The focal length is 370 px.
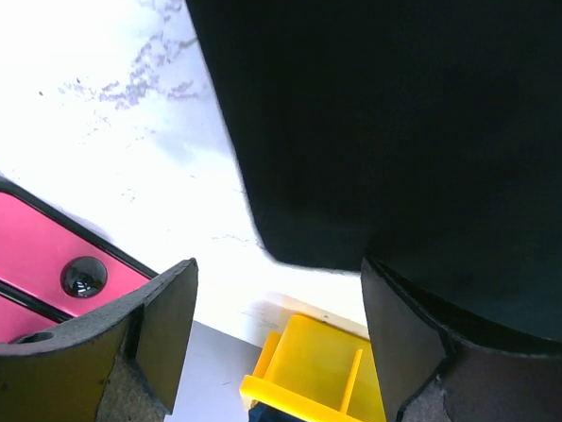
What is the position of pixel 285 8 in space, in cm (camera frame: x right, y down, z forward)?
(0.1, -4.6, 8.4)

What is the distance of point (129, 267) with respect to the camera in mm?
299

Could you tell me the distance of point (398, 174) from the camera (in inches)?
4.47

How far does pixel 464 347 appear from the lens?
6.4cm

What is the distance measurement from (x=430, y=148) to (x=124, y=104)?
10.8cm

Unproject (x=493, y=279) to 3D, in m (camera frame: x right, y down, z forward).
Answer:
(0.080, 0.026, 0.137)

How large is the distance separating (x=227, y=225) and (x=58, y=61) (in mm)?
98

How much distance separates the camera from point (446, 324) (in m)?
0.08

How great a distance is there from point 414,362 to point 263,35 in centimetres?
8.8

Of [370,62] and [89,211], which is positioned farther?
[89,211]

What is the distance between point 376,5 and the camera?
7.7 centimetres

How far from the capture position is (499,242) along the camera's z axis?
120mm

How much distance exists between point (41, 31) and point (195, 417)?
422 mm

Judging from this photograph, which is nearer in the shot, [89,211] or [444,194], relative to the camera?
[444,194]

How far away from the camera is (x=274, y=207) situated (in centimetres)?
15.5

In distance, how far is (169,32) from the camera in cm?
10.2

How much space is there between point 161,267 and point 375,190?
0.725 feet

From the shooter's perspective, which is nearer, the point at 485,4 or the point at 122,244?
the point at 485,4

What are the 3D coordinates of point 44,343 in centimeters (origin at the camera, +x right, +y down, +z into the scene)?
(-4.2, 2.4, 6.5)

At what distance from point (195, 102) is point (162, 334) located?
0.07 meters

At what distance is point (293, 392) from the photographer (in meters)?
0.22

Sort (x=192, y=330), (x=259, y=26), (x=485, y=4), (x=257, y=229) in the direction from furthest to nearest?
(x=192, y=330) > (x=257, y=229) > (x=259, y=26) > (x=485, y=4)

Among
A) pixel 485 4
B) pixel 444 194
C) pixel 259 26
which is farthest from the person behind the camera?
pixel 444 194
